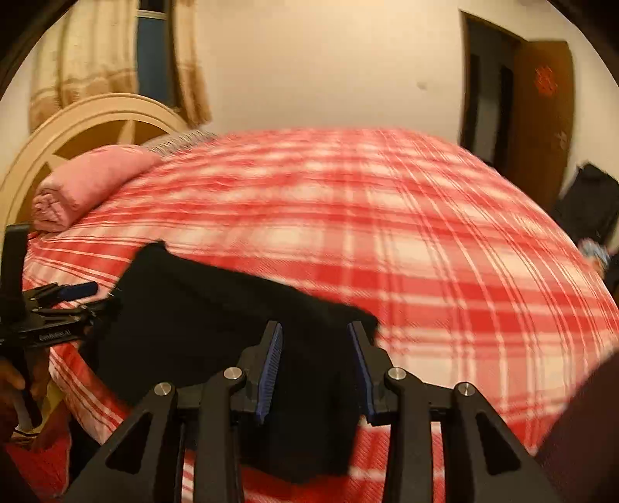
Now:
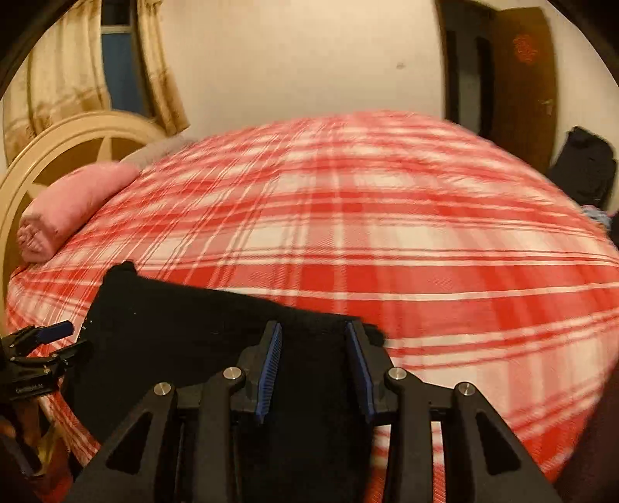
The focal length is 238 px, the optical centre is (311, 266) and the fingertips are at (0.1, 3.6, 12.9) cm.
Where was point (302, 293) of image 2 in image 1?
[316, 286]
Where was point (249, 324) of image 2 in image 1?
[266, 311]
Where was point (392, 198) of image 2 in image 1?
[399, 216]
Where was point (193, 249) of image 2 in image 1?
[218, 239]
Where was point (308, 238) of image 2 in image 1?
[323, 242]
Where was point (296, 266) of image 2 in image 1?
[311, 264]
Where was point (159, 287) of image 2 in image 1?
[187, 268]
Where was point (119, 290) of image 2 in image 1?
[146, 269]
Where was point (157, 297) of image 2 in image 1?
[181, 281]
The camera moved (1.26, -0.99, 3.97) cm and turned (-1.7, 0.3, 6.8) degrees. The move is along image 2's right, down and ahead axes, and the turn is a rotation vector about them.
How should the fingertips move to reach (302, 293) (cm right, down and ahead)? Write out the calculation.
In image 1: (316, 286)
Lens distortion: small
Without the rotation = (316, 286) rotated by (1.7, -0.3, -6.8) degrees = (317, 278)
Disparity in x = 317 − 302 = 15 px
Pixels from centre = 317 − 311 = 6 px
Depth = (focal length × move right − pixels from centre × move ahead) ÷ disparity = (238 × 1.26 − 6 × 3.97) ÷ 15 = (299.88 − 23.82) ÷ 15 = 276.06 ÷ 15 = 18.4 cm
Right of the camera = (x − centre x) × depth ÷ focal length = (302 − 311) × 18.4 ÷ 238 = -0.7 cm
Down from the camera = (y − centre y) × depth ÷ focal length = (293 − 266) × 18.4 ÷ 238 = 2.1 cm
From the fingertips = (right, down, depth) − fingertips = (-0.7, 2.1, 18.4) − (0.1, 3.6, 12.9) = (-0.8, -1.5, 5.5) cm
Would the fingertips close on that exact spot? no
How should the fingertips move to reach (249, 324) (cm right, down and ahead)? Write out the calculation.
In image 1: (266, 311)
Lens distortion: too large to triangulate
Depth ≈ 14.6 cm
Right of the camera ≈ -4.0 cm
Down from the camera ≈ 3.7 cm
From the fingertips = (right, down, depth) − fingertips = (-4.0, 3.7, 14.6) − (0.1, 3.6, 12.9) = (-4.1, 0.1, 1.7) cm
Would the fingertips close on that exact spot? no
